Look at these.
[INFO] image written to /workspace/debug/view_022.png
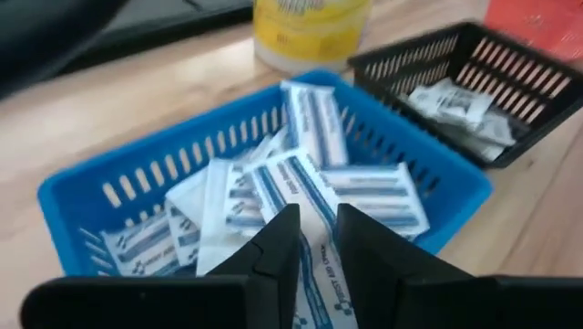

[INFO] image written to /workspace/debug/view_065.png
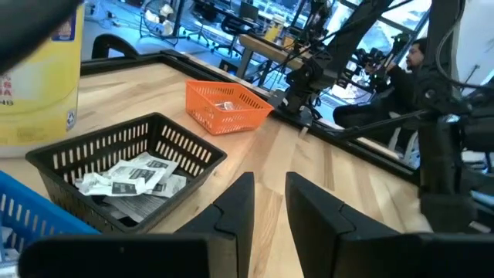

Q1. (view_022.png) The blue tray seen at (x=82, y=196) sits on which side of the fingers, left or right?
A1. left

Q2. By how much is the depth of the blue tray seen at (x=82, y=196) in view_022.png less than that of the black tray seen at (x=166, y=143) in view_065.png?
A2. 20.7 cm

